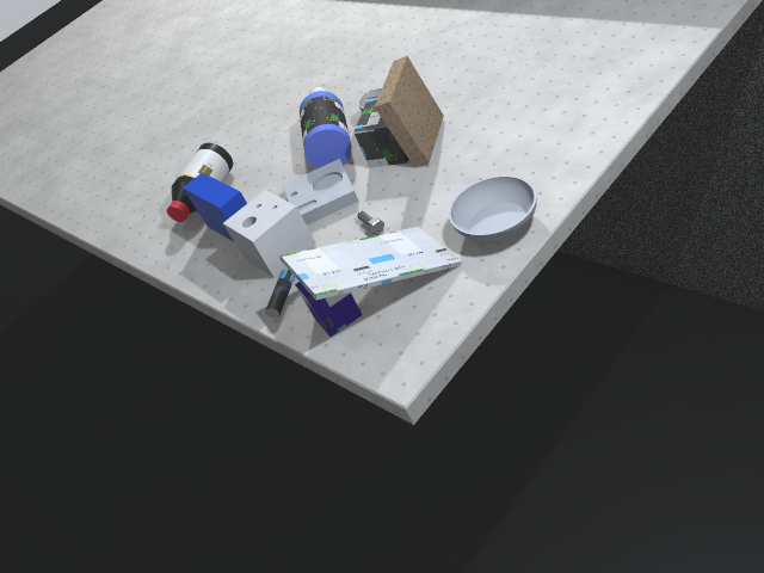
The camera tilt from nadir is 49 degrees.
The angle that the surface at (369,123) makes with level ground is 1 degree.
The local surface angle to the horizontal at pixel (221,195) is 0 degrees.
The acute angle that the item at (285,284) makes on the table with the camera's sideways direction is 77 degrees.
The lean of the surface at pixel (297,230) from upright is 0 degrees.
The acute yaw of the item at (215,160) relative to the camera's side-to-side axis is 70 degrees.
